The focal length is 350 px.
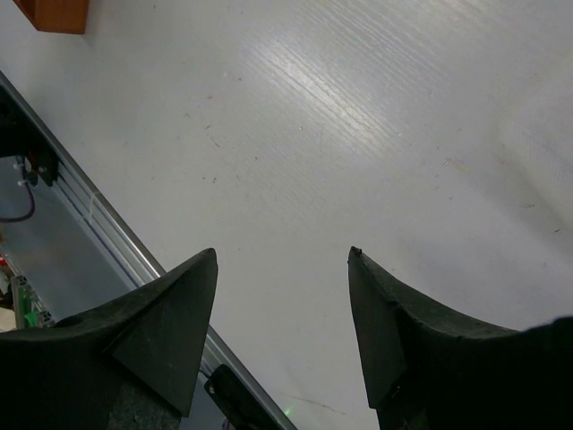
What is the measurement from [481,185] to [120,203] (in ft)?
1.461

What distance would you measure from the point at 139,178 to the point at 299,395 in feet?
1.039

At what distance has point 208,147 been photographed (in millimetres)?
345

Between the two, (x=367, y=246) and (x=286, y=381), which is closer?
(x=367, y=246)

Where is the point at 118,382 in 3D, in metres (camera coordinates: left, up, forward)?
(0.034, -0.033, 0.068)

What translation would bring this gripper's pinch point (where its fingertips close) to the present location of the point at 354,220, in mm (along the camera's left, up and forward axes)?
(-52, 13, 123)

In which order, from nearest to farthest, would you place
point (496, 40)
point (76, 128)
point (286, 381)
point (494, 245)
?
point (496, 40)
point (494, 245)
point (286, 381)
point (76, 128)

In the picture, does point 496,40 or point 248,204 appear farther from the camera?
point 248,204

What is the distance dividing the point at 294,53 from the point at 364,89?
0.207ft

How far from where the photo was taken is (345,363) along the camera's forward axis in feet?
1.065

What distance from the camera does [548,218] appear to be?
196mm

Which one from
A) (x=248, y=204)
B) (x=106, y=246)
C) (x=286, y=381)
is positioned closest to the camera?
(x=248, y=204)

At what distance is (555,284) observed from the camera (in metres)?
0.204

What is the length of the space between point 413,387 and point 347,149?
206 millimetres

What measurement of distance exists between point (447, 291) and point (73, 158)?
0.539m

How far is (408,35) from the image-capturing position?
0.210 m

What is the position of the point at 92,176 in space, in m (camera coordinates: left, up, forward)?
(0.292, 0.054, 0.507)

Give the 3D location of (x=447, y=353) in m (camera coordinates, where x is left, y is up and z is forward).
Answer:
(-0.023, -0.021, 0.052)

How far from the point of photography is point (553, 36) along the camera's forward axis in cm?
17.1

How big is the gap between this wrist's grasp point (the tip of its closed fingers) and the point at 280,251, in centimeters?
18.2

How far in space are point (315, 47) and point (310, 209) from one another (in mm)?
123

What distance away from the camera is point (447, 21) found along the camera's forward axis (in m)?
0.196

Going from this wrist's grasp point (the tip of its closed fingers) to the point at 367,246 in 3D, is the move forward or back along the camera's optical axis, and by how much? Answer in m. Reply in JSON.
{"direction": "forward", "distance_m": 0.123}

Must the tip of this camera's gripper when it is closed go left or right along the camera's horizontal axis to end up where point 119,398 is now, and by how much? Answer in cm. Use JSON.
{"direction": "left", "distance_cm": 2.9}

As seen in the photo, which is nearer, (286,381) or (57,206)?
(286,381)

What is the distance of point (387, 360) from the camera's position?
8.6 cm

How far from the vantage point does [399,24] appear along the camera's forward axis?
211 millimetres
